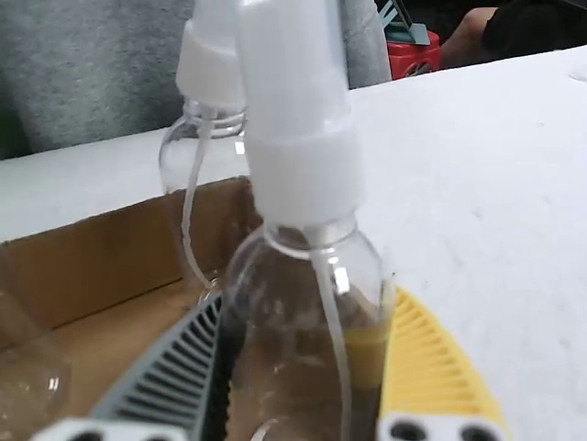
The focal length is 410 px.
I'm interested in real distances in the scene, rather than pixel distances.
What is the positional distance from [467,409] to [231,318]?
5.6cm

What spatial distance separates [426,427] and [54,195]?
29.3 centimetres

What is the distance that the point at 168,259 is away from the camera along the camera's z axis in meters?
0.216

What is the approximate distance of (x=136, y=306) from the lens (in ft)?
0.693

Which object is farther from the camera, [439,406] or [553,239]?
[553,239]

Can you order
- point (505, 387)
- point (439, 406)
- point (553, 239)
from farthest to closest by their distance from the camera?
point (553, 239) → point (505, 387) → point (439, 406)

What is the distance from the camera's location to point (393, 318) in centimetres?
10.5

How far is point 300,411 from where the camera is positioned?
0.108 metres

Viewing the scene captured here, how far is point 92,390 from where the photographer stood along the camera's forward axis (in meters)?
0.179

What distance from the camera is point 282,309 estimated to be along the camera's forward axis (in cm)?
9.7

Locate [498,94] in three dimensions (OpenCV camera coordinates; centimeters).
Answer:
(18.9, -11.9, 38.7)

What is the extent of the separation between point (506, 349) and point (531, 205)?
0.117m

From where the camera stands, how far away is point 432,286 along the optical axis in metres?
0.215

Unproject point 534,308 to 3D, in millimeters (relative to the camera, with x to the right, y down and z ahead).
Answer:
(117, 42, 203)

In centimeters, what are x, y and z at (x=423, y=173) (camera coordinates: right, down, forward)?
(9.1, -3.5, 29.5)

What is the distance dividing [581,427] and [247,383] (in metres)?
0.140

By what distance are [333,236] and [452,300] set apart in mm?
140

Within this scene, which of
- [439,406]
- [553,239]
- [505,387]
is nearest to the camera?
[439,406]

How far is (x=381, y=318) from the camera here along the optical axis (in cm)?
10.0

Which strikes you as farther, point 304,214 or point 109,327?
point 109,327

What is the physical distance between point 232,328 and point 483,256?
17.5 cm

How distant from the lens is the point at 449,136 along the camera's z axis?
33.3 cm

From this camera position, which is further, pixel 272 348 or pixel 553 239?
pixel 553 239
